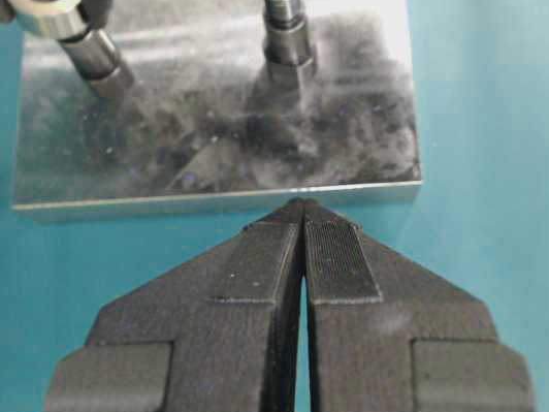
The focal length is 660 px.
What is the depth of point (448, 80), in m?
0.27
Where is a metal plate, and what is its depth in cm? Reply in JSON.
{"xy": [204, 136], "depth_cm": 24.0}
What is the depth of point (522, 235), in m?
0.25
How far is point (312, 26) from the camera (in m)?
0.25
